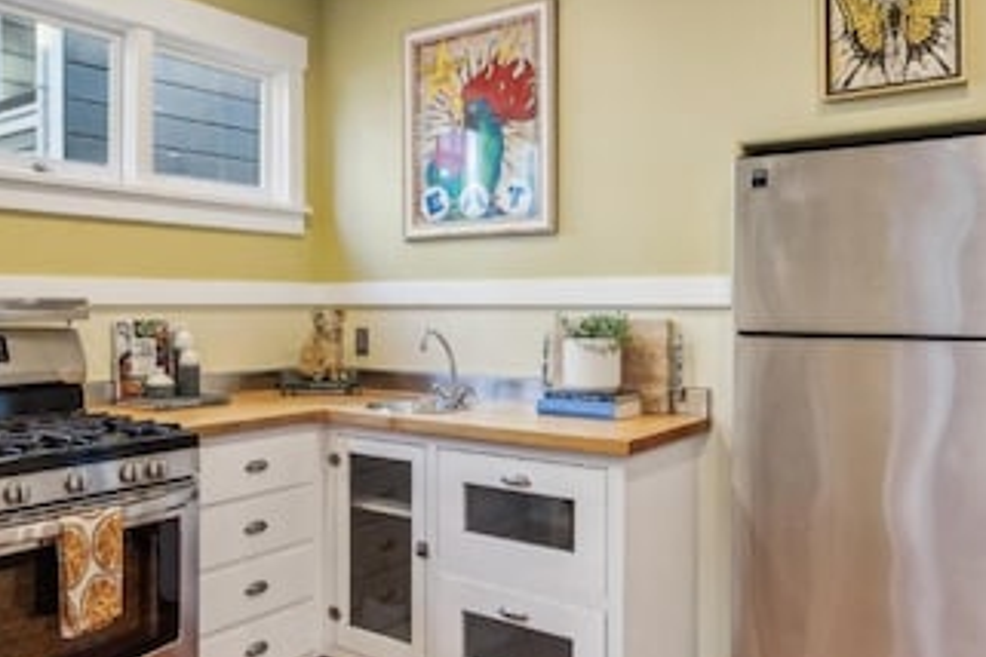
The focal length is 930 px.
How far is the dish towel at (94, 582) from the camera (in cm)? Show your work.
Edges: (90, 512), (89, 635)
Actual size ≈ 29.4 cm
Apparent size = √((90 − 89)² + (635 − 512)²) = 123 px
Depth = focal length × actual size / apparent size = 930 × 29.4 / 123 = 222.3 cm
